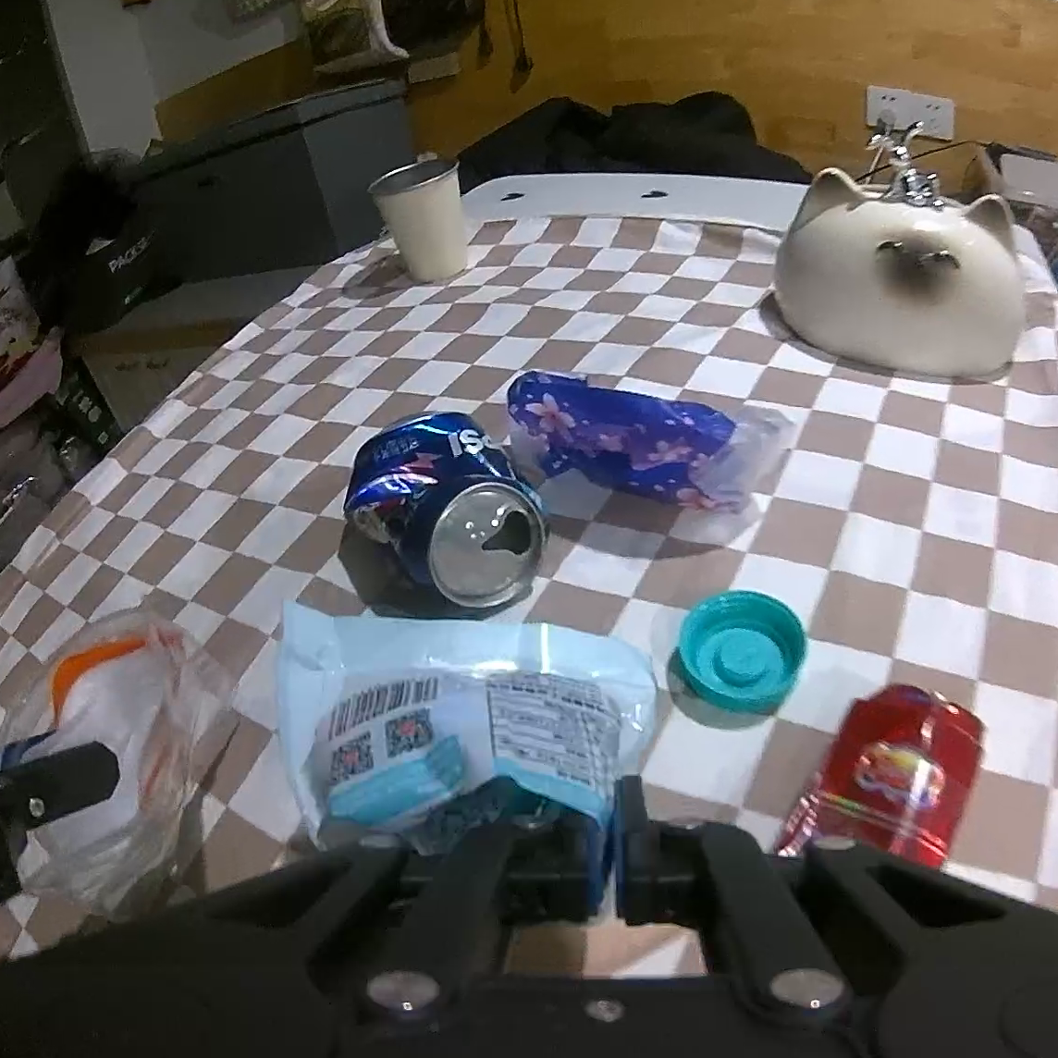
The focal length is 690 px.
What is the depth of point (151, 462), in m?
0.425
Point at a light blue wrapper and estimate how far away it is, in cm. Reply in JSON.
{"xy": [467, 712], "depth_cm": 12.4}
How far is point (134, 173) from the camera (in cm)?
112.9
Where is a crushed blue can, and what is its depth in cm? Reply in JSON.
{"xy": [449, 518], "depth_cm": 26.7}
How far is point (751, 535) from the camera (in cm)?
31.1
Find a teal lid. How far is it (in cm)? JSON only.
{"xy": [740, 657], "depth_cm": 26.4}
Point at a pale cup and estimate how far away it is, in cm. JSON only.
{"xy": [423, 219], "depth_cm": 49.5}
